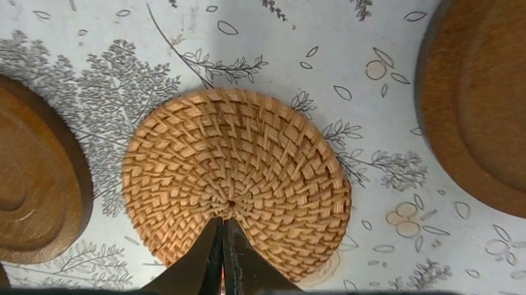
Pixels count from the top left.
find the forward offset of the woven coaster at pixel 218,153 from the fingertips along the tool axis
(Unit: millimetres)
Looks like 33 millimetres.
